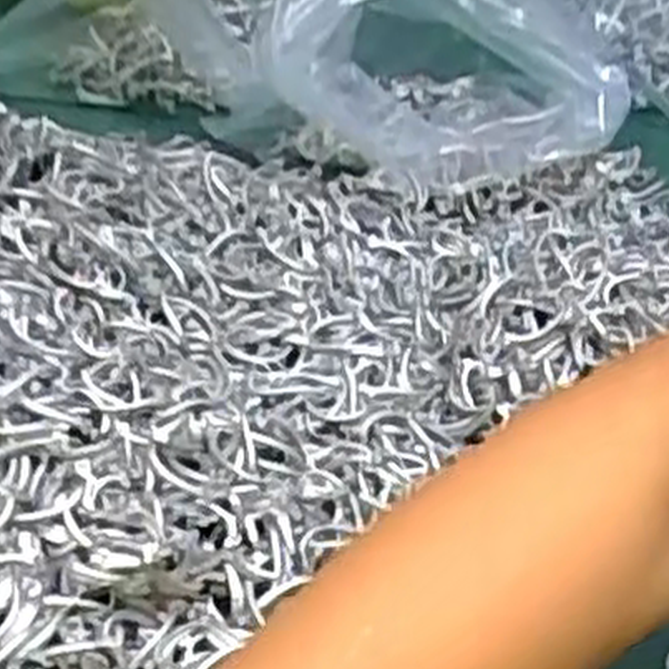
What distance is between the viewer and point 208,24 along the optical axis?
0.679 metres

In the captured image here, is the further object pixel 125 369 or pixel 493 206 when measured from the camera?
pixel 493 206

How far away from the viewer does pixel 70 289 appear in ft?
1.588

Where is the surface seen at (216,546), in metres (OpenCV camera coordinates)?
(-0.040, 0.072, 0.413)

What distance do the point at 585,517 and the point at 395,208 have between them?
0.325 metres

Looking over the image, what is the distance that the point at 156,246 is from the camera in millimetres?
524

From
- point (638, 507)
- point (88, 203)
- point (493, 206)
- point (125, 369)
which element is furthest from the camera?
point (493, 206)

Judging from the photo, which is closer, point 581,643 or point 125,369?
point 581,643

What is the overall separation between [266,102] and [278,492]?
287 millimetres

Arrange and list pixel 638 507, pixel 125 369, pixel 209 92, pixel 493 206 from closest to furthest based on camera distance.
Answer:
pixel 638 507, pixel 125 369, pixel 493 206, pixel 209 92

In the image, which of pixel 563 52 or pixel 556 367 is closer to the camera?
pixel 556 367

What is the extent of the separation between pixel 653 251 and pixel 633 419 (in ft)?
0.948

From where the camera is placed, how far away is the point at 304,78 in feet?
1.906

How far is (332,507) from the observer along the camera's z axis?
0.422 m

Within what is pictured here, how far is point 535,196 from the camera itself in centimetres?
58.6

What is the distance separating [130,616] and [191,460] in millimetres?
62

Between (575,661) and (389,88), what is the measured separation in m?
0.403

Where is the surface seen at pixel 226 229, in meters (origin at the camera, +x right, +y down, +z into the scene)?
(-0.048, -0.046, 0.565)

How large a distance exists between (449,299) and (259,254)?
9.2 centimetres

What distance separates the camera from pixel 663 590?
11.84 inches

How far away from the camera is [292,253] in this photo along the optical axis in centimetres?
56.3

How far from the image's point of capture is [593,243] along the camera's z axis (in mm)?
541

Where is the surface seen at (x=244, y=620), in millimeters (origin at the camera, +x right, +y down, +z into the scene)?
(-29, 93, 395)
